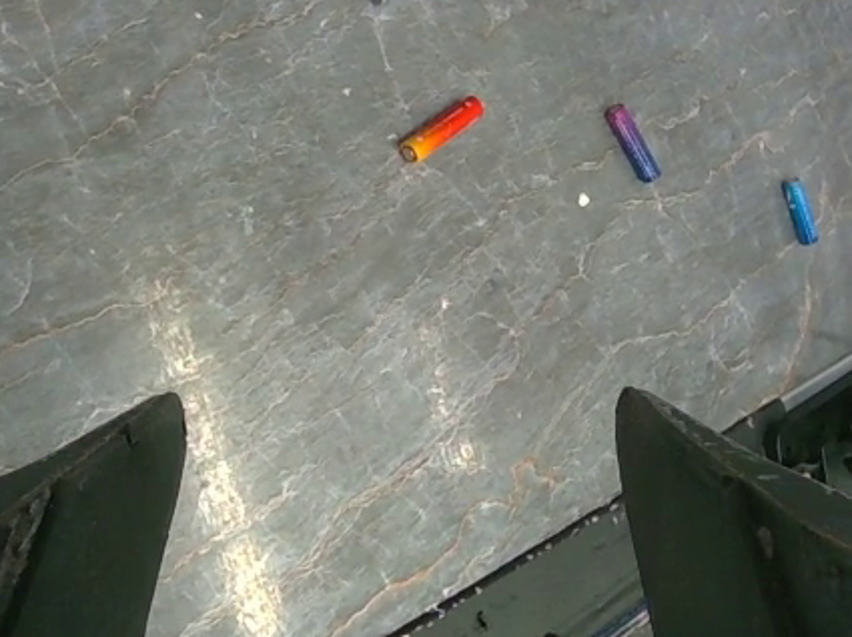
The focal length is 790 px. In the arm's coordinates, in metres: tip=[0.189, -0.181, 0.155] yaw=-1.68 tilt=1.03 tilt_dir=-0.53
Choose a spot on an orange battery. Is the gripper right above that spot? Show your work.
Orange battery: pixel (448, 125)
Spot straight below the gripper: (166, 377)
Gap right in the image: about 0.114 m
Gap up in the image: about 0.101 m
Image right, in the arm's axes = (cos(yaw), sin(yaw)) = (cos(-1.68), sin(-1.68)) = (-0.109, -0.994)
Image up, in the arm's axes = (-sin(yaw), cos(yaw)) = (0.994, -0.109)
Move = gap right * image right + gap up * image up = 0.114 * (-0.109, -0.994) + 0.101 * (0.994, -0.109) = (0.088, -0.124) m
New position = tip + move = (0.189, -0.181) + (0.088, -0.124) = (0.277, -0.305) m
Length of the move = sqrt(0.088^2 + (-0.124)^2) = 0.152 m
Lined up (within 0.02 m)? 0.152 >= 0.02, so no
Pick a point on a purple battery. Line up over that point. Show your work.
Purple battery: pixel (622, 125)
Spot straight below the gripper: (166, 377)
Gap right in the image: about 0.223 m
Gap up in the image: about 0.116 m
Image right, in the arm's axes = (cos(yaw), sin(yaw)) = (cos(-1.68), sin(-1.68)) = (-0.109, -0.994)
Image up, in the arm's axes = (-sin(yaw), cos(yaw)) = (0.994, -0.109)
Move = gap right * image right + gap up * image up = 0.223 * (-0.109, -0.994) + 0.116 * (0.994, -0.109) = (0.091, -0.234) m
New position = tip + move = (0.189, -0.181) + (0.091, -0.234) = (0.280, -0.415) m
Length of the move = sqrt(0.091^2 + (-0.234)^2) = 0.251 m
Already lined up (within 0.02 m)? 0.251 >= 0.02, so no
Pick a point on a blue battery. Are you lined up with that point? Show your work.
Blue battery: pixel (794, 195)
Spot straight below the gripper: (166, 377)
Gap right in the image: about 0.381 m
Gap up in the image: about 0.096 m
Image right, in the arm's axes = (cos(yaw), sin(yaw)) = (cos(-1.68), sin(-1.68)) = (-0.109, -0.994)
Image up, in the arm's axes = (-sin(yaw), cos(yaw)) = (0.994, -0.109)
Move = gap right * image right + gap up * image up = 0.381 * (-0.109, -0.994) + 0.096 * (0.994, -0.109) = (0.054, -0.389) m
New position = tip + move = (0.189, -0.181) + (0.054, -0.389) = (0.243, -0.570) m
Length of the move = sqrt(0.054^2 + (-0.389)^2) = 0.393 m
Lined up (within 0.02 m)? 0.393 >= 0.02, so no
